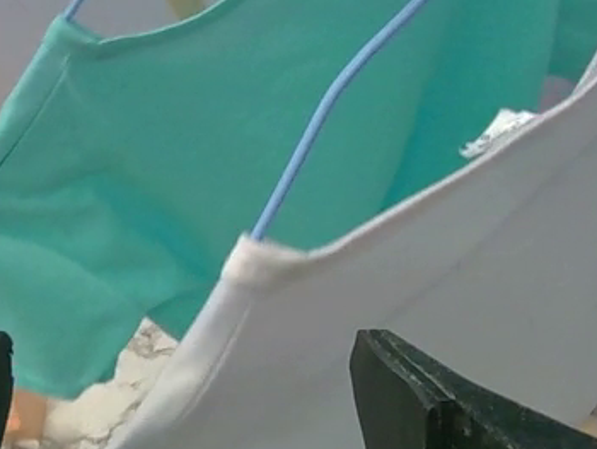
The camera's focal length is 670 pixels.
The range from the camera to the spot at (144, 84) is 34cm.
The scene depth at the spot at (391, 101) is 46cm.
From the viewpoint, the spot at (128, 407) is farther than the spot at (5, 159) by approximately 39cm.
